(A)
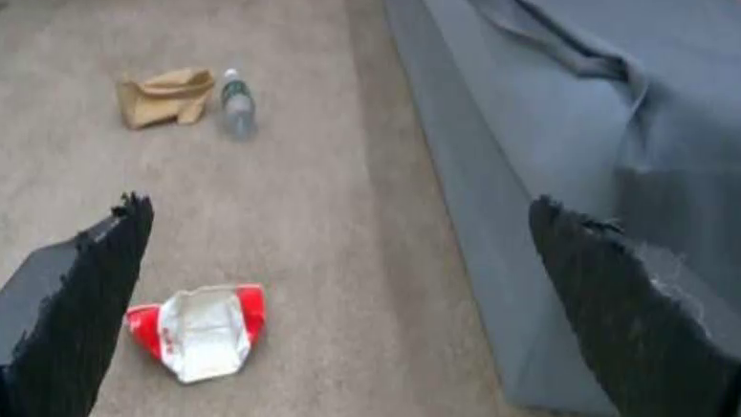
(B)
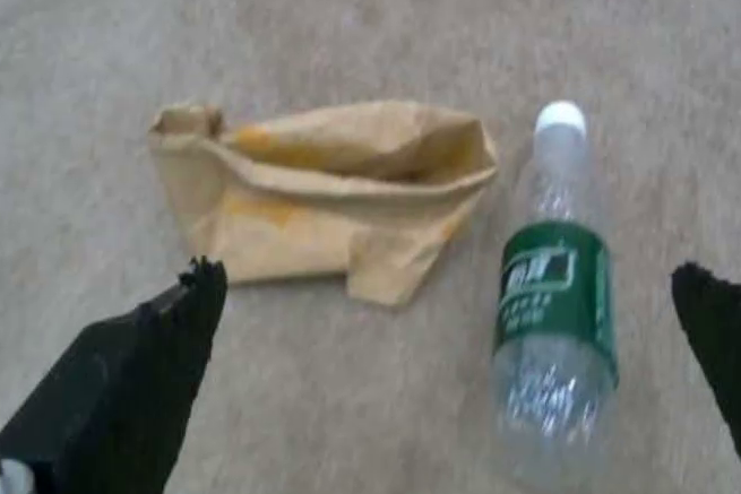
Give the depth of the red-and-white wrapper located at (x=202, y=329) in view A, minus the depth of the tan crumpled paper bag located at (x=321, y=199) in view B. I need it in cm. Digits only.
21.5

